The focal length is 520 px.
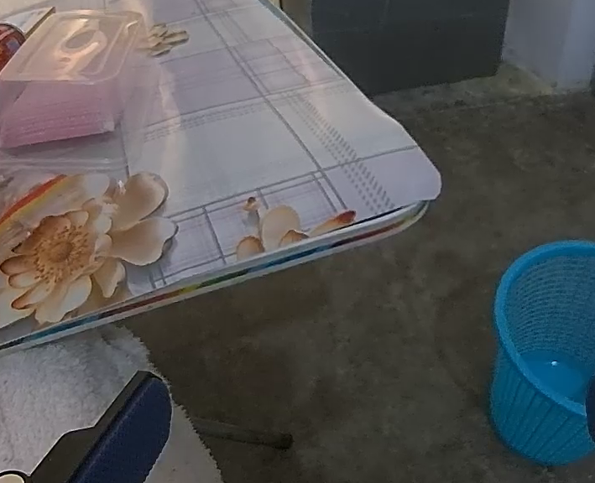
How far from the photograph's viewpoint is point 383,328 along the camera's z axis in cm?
77.0

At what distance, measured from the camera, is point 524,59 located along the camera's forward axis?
1.337 meters

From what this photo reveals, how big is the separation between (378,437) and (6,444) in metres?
0.541

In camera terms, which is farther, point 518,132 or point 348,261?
point 518,132

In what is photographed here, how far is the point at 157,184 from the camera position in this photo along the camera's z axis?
0.927 feet

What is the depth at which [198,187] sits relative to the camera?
0.278 m

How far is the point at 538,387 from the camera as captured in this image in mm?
462

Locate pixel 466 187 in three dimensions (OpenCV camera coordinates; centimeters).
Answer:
(33.2, -10.8, 98.7)

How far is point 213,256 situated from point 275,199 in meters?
0.047

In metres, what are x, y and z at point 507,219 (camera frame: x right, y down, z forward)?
(0.392, -0.042, 0.918)

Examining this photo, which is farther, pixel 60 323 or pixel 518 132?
pixel 518 132

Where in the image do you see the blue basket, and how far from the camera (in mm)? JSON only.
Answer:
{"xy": [594, 348], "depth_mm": 615}

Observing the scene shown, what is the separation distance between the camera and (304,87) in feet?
1.161

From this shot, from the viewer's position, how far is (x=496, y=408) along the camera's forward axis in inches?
23.68

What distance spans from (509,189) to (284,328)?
0.542 metres

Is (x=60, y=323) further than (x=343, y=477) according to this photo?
No

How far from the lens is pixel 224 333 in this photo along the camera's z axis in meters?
0.783

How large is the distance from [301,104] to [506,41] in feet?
4.219
